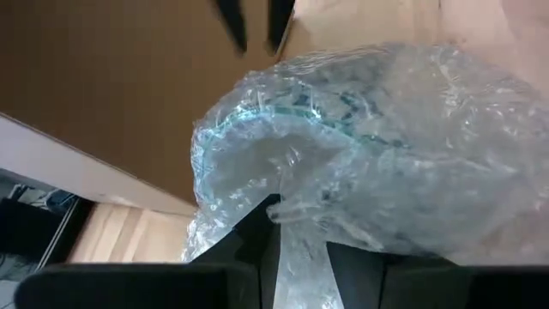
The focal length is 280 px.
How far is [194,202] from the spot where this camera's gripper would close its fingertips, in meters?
0.130

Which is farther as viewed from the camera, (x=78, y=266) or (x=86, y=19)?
(x=86, y=19)

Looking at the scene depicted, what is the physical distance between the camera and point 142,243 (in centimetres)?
28.1

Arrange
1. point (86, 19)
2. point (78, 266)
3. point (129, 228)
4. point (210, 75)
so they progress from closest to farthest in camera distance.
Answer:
point (78, 266), point (86, 19), point (210, 75), point (129, 228)

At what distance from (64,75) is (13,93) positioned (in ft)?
0.077

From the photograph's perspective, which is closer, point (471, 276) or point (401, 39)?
point (471, 276)

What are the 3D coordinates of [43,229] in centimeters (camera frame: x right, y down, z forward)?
(-32.9, 10.2, 38.7)

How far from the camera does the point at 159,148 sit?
0.188 metres

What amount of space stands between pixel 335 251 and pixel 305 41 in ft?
0.822

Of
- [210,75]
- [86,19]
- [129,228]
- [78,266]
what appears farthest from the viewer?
[129,228]

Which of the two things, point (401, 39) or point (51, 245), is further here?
point (51, 245)

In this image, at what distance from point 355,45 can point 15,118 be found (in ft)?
0.784

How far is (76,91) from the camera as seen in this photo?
14.9 centimetres

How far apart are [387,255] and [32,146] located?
205 millimetres

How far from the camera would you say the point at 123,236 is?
0.309 meters

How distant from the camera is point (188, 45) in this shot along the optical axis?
19.6 centimetres

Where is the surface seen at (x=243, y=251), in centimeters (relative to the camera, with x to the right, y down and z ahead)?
(-0.8, 2.1, 6.2)

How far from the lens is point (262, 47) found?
262 mm

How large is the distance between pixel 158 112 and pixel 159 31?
52mm

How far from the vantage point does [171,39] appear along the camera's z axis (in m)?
0.185

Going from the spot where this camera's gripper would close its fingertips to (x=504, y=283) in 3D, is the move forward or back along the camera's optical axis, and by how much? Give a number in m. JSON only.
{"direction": "back", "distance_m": 0.074}

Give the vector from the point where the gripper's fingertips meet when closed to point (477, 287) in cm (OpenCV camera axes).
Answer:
(1.6, -0.2, -7.4)

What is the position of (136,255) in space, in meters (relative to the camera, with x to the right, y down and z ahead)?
(-0.141, 0.098, 0.277)

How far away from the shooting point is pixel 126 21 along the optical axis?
16.3cm

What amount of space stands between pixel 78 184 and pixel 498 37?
0.371 meters

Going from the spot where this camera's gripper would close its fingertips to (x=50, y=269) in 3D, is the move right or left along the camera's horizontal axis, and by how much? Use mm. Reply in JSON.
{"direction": "left", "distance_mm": 39}

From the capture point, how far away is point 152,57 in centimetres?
17.7
